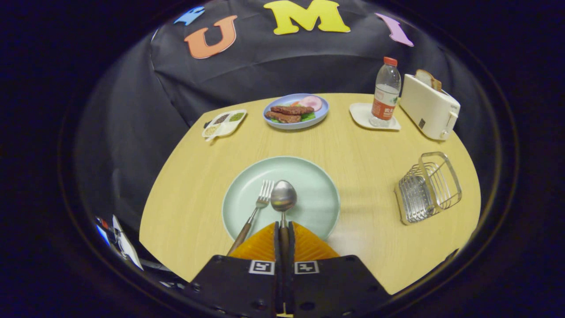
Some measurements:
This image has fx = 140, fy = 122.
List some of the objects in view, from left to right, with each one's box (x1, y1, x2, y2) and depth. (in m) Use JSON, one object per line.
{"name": "light green plate", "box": [222, 156, 340, 240], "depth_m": 0.225}
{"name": "metal fork", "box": [227, 180, 275, 256], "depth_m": 0.257}
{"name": "blue oval plate", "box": [263, 93, 329, 130], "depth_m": 0.400}
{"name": "grilled sausage", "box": [265, 111, 301, 123], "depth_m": 0.382}
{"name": "grilled sausage", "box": [271, 106, 314, 115], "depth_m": 0.385}
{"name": "white square plate", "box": [349, 103, 401, 131], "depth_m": 0.377}
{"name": "plastic water bottle", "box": [369, 57, 401, 127], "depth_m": 0.192}

